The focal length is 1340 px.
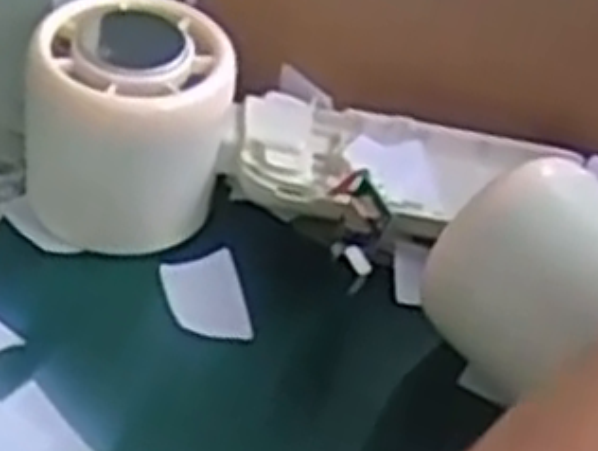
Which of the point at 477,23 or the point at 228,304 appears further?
the point at 477,23

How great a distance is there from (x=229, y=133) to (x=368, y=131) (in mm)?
49

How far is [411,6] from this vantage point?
0.401 m

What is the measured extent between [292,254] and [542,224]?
8.0 centimetres

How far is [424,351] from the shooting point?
1.165 feet

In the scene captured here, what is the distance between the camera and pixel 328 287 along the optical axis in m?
0.373

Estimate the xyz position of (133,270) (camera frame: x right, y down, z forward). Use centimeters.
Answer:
(-4.6, 1.2, 36.9)

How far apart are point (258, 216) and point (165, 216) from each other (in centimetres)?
2.8

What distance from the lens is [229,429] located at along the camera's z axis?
34.1 cm

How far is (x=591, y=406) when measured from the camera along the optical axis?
21.3cm

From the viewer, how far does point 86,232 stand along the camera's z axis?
372 mm

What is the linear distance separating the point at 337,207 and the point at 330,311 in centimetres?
2.8

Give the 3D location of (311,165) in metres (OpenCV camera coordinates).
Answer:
(0.003, -0.017, 0.376)

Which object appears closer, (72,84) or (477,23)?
(72,84)

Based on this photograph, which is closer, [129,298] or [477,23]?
[129,298]

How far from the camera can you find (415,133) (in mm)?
401

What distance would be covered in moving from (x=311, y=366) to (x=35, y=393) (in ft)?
0.237

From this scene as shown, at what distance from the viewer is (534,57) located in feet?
1.370

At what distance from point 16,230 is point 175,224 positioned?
0.045m

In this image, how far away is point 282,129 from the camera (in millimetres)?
379

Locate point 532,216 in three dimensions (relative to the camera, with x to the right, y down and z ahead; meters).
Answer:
(0.057, -0.002, 0.330)
